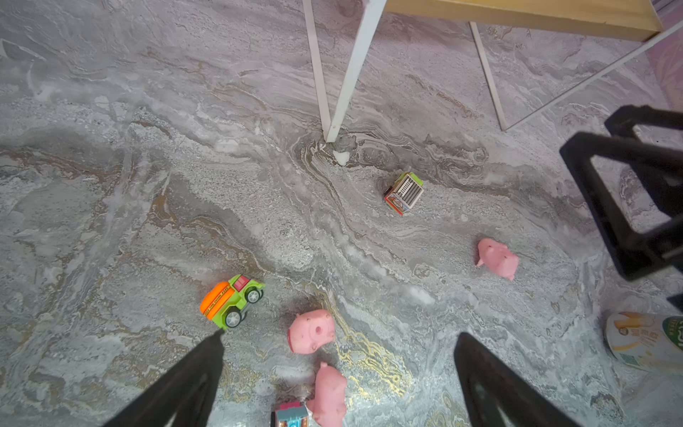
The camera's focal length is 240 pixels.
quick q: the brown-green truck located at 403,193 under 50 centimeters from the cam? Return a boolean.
true

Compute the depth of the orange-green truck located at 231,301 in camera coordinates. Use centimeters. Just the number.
20.7

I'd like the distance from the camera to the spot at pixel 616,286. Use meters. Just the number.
0.354

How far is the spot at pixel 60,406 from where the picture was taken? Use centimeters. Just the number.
18.5

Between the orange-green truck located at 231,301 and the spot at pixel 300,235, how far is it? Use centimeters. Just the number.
8.8

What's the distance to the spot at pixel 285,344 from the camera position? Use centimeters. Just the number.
23.3

